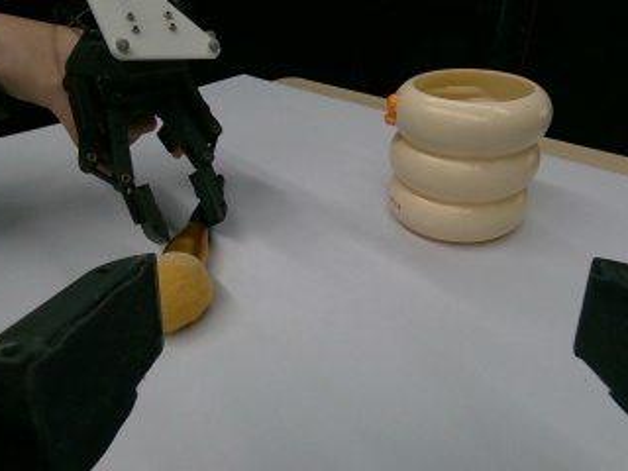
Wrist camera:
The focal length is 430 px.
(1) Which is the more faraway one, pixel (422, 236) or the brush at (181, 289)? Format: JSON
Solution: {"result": "pixel (422, 236)"}
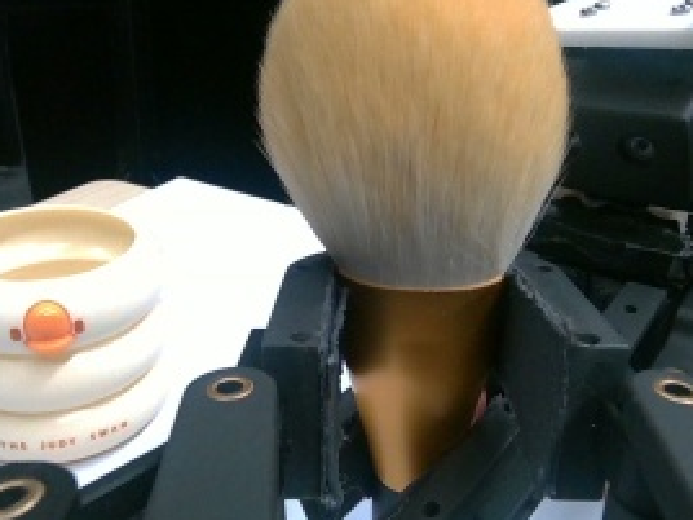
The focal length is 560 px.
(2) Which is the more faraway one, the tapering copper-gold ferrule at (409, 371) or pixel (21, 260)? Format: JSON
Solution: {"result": "pixel (21, 260)"}
